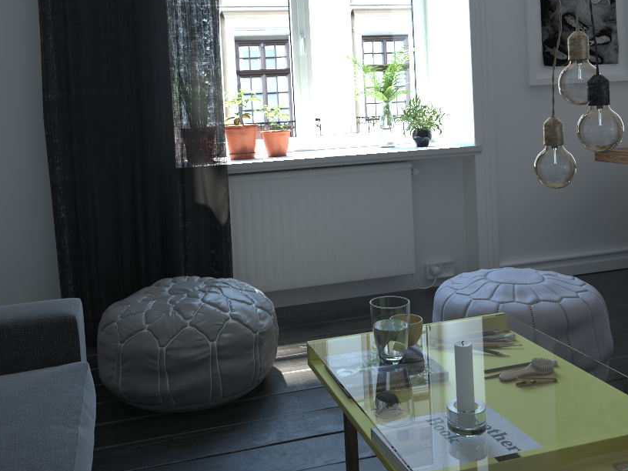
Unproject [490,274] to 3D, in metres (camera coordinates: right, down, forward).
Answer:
(0.64, 0.14, 2.53)

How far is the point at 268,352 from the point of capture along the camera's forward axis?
8.39 feet

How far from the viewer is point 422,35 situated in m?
3.93

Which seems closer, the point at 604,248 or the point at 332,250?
the point at 332,250

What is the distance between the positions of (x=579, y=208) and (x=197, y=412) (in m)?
2.49

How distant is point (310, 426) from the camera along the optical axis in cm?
230

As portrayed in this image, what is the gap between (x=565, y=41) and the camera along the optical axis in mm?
3666

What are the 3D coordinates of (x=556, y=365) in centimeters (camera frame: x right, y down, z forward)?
(287, 152, 840)

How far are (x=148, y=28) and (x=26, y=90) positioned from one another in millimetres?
614

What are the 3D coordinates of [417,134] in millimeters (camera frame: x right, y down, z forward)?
(565, -549, 3664)

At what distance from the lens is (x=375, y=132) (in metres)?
3.95

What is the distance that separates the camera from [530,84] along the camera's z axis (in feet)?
11.9

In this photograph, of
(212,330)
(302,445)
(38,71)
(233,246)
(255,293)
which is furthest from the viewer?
(233,246)

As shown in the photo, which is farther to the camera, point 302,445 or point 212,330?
point 212,330

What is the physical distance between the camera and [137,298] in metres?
2.59

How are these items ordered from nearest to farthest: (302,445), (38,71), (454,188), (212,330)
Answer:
(302,445) → (212,330) → (38,71) → (454,188)

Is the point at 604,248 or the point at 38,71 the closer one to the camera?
the point at 38,71

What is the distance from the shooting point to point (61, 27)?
2.83 meters

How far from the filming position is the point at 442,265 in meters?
3.79

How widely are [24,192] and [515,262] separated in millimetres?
2537

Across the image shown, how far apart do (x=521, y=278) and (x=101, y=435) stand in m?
1.52

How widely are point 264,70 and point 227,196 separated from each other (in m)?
0.95

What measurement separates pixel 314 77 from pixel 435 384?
22.2 ft
